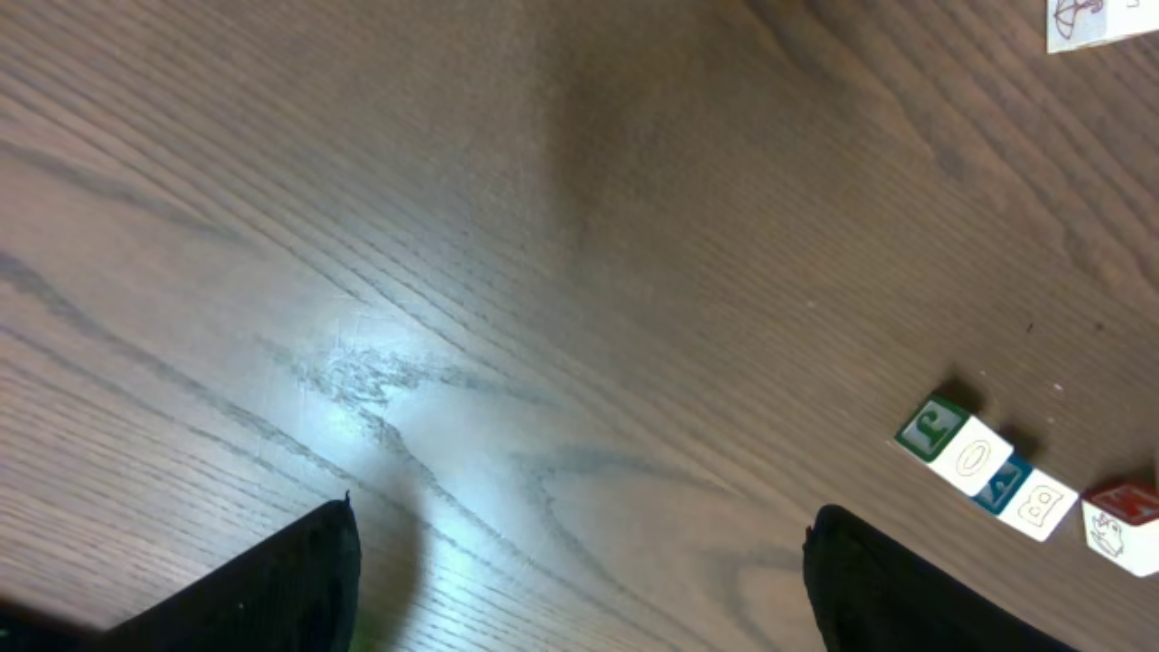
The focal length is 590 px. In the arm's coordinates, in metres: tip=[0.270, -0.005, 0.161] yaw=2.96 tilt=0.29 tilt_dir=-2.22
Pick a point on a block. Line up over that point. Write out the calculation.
Block: pixel (1120, 508)
Spot straight below the gripper: (530, 326)
Error right in the image ~ 0.302 m
Error up in the image ~ -0.097 m
Image right, in the arm's axes = (cos(yaw), sin(yaw)) = (cos(2.96), sin(2.96)) = (-0.984, 0.181)
Image up, in the arm's axes = (-sin(yaw), cos(yaw)) = (-0.181, -0.984)
Move = error right * image right + error up * image up = 0.302 * (-0.984, 0.181) + (-0.097) * (-0.181, -0.984) = (-0.280, 0.150) m
New position = tip + move = (0.270, -0.005) + (-0.280, 0.150) = (-0.010, 0.145) m
Length of the move = sqrt((-0.280)**2 + 0.150**2) = 0.318 m
Already lined up (within 0.02 m)? 0.318 >= 0.02, so no
